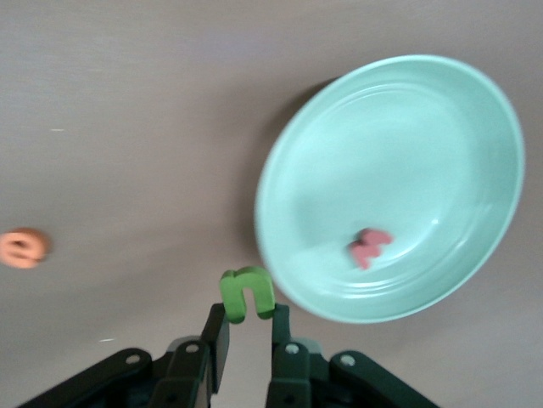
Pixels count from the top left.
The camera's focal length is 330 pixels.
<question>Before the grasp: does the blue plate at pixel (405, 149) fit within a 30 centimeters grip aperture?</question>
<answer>yes</answer>
